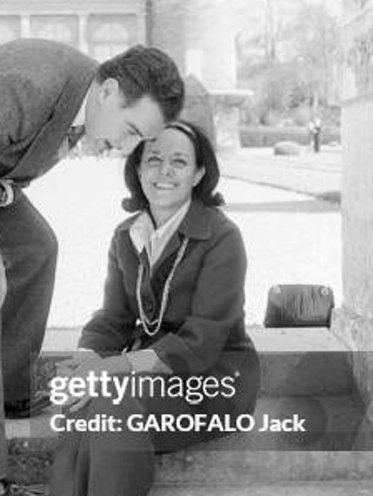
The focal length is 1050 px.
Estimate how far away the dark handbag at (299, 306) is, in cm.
432.4
